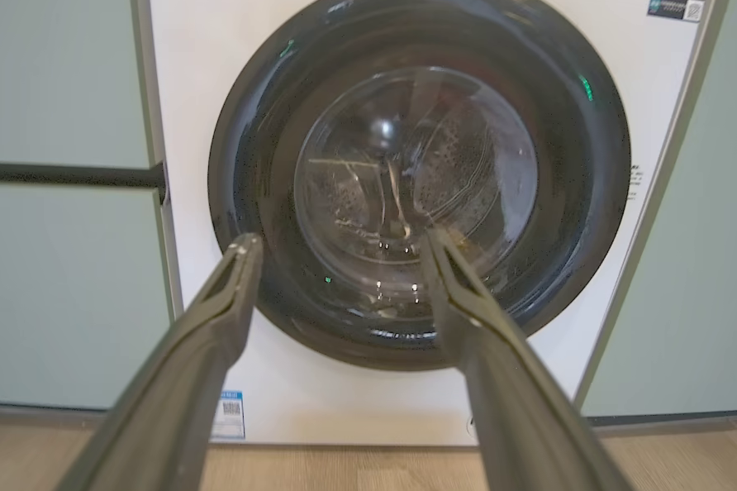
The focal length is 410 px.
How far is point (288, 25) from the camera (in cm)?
40.4
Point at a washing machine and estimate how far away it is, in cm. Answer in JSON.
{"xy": [421, 56], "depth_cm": 44.6}
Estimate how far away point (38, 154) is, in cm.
47.6
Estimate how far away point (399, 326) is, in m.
0.551
